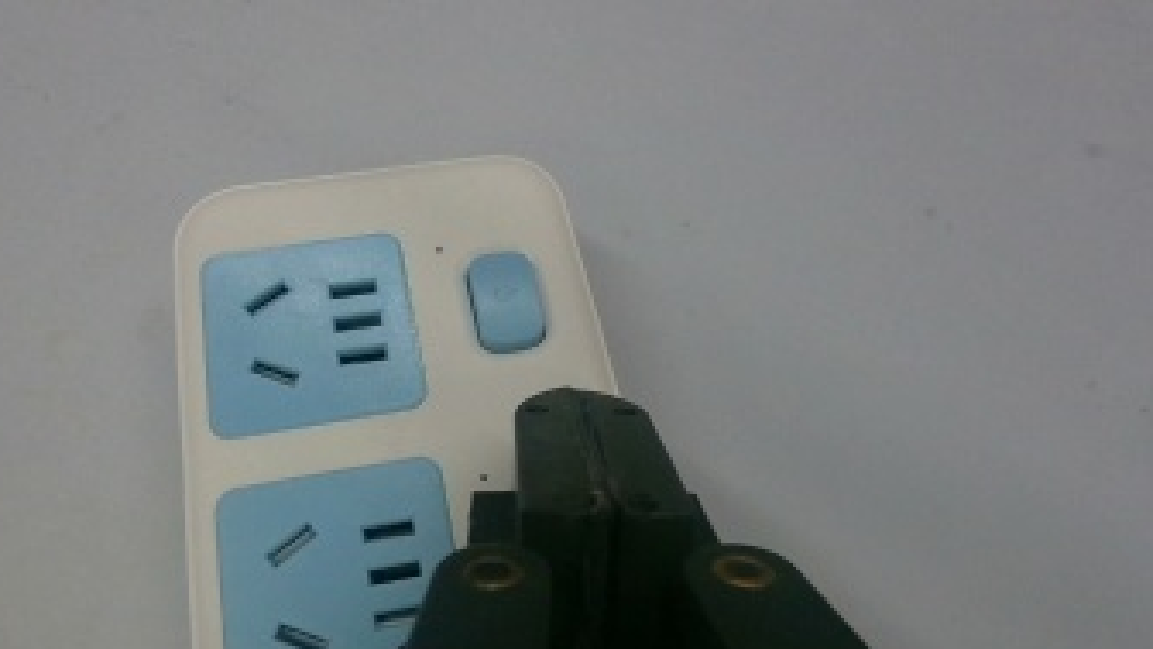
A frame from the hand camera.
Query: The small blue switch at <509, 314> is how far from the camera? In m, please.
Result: 0.127 m
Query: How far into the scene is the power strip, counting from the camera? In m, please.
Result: 0.127 m
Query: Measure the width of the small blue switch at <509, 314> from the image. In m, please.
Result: 0.012 m
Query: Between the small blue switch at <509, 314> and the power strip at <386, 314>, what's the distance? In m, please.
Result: 0.021 m
